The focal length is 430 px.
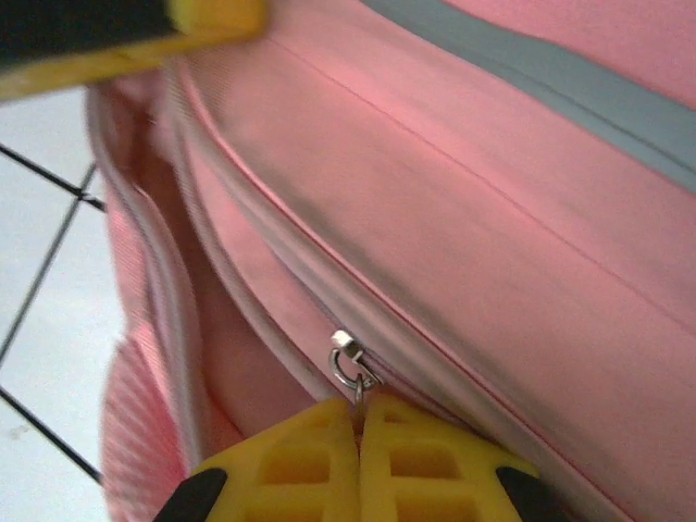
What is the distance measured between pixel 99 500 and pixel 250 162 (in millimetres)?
167

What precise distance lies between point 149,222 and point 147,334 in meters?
0.032

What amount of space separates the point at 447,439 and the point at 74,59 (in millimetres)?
90

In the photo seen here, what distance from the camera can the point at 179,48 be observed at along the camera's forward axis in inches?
3.42

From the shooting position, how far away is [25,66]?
2.61 inches

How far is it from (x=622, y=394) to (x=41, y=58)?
11.0cm

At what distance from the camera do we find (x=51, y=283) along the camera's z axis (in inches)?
7.88

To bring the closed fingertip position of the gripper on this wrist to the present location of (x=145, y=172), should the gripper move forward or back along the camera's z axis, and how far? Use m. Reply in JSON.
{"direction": "forward", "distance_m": 0.040}

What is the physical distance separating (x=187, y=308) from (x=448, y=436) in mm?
76

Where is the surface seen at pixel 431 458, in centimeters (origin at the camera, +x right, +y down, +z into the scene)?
(1.4, 3.2, 7.1)

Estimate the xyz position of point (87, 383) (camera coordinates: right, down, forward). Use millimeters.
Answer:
(-114, 52, 187)

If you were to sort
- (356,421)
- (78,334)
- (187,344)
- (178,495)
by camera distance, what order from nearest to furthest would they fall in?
1. (178,495)
2. (356,421)
3. (187,344)
4. (78,334)

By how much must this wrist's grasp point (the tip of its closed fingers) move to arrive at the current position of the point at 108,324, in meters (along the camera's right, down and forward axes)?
(-0.108, -0.008, 0.095)

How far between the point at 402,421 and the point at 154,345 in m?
0.073

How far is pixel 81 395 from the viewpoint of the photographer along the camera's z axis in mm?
187

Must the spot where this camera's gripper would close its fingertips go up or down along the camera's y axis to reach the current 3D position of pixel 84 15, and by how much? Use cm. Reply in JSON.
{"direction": "up", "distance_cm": 7.5}

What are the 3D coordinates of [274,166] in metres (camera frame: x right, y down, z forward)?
(-0.016, -0.022, 0.096)

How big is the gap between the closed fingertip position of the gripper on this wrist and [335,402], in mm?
11

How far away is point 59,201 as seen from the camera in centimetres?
20.6

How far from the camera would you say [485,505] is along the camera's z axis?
5.6cm

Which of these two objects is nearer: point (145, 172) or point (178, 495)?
point (178, 495)

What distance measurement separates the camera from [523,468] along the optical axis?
63 mm

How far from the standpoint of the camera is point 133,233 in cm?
12.4

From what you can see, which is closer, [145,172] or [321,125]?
[321,125]

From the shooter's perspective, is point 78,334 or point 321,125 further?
point 78,334

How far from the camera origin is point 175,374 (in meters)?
0.111

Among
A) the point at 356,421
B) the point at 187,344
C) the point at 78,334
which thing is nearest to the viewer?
the point at 356,421
